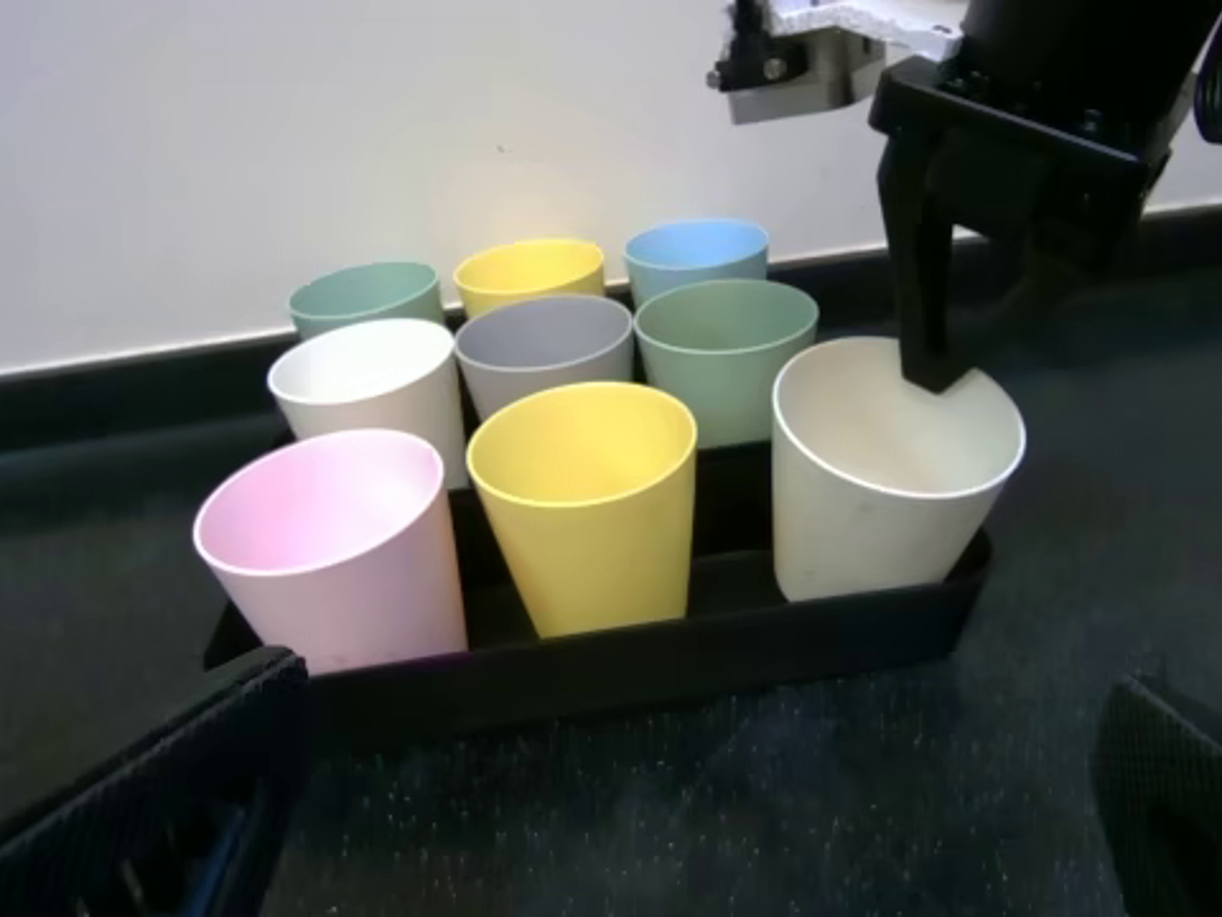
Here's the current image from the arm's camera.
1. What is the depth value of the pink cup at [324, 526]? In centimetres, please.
29.0 cm
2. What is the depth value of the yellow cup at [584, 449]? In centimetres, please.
30.6 cm
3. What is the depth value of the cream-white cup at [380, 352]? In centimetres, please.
37.8 cm
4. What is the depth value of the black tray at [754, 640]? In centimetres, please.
27.8 cm
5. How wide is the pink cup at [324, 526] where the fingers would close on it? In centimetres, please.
6.9 cm
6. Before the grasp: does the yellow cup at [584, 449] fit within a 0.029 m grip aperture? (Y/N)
N
